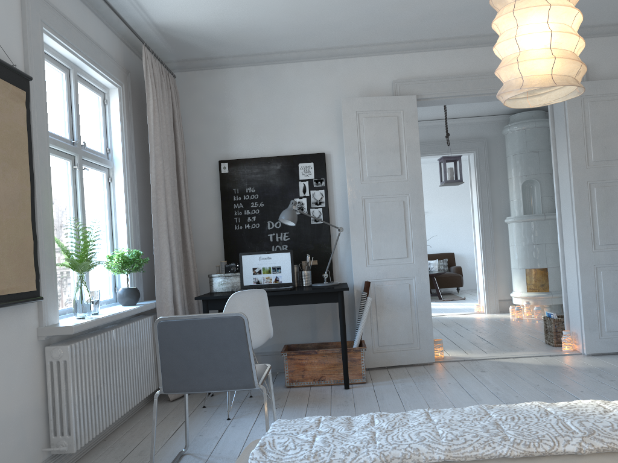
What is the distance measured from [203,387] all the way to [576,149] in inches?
149

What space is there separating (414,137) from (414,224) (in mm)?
763

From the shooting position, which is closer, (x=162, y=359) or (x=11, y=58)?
(x=162, y=359)

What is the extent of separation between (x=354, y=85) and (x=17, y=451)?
3730 millimetres

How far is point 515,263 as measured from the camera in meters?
7.27

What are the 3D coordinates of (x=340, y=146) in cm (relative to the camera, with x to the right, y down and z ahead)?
(28, -85, 476)

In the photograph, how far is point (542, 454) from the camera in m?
1.15

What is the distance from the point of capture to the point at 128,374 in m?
3.44

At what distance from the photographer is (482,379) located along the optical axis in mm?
4020

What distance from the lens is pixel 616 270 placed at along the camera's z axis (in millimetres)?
4554

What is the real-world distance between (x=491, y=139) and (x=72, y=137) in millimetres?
6018

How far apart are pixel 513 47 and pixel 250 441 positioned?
237 centimetres

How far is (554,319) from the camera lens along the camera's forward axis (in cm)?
503

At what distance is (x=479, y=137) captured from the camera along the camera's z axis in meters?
7.71

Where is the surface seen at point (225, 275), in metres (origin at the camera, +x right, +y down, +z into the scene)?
(-0.69, 0.28, 4.42)

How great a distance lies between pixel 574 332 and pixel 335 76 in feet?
10.3

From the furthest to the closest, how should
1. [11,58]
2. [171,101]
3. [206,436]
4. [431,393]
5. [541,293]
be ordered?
1. [541,293]
2. [171,101]
3. [431,393]
4. [206,436]
5. [11,58]

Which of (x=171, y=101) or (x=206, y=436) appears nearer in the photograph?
(x=206, y=436)

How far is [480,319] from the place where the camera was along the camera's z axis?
7069mm

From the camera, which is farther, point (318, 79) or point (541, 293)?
point (541, 293)

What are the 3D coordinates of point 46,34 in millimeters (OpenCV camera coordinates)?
(-1461, -1154, 2975)

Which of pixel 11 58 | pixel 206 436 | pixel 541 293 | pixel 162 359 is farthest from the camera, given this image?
pixel 541 293

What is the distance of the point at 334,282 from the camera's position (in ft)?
14.7
